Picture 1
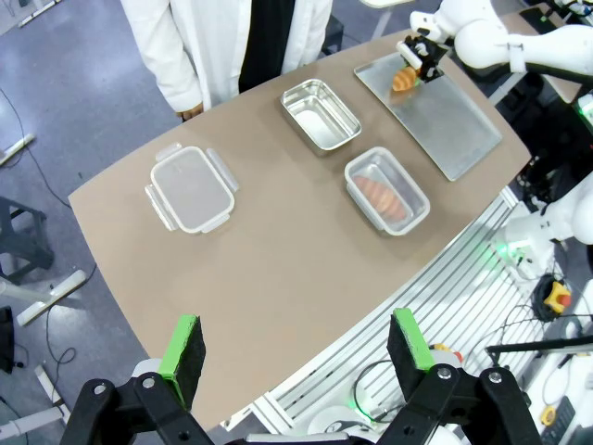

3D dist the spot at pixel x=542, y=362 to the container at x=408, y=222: 72.2 cm
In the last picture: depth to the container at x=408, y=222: 72.8 cm
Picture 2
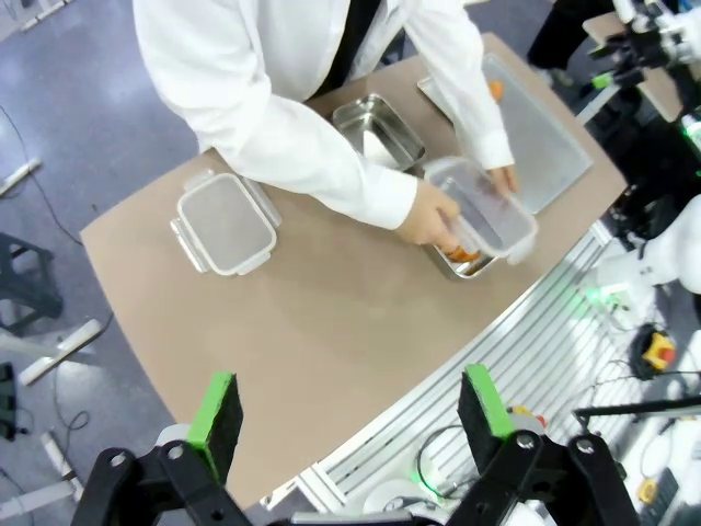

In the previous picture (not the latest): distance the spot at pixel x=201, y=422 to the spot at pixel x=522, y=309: 97.5 cm
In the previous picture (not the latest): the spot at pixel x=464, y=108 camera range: 89.9 cm
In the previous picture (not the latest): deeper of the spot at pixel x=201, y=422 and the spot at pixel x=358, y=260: The spot at pixel x=358, y=260
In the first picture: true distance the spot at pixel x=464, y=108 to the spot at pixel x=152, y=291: 98.3 cm
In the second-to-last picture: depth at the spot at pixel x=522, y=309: 88.9 cm
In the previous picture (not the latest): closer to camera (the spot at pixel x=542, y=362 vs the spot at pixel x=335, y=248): The spot at pixel x=335, y=248
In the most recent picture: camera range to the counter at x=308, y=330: 66.6 cm
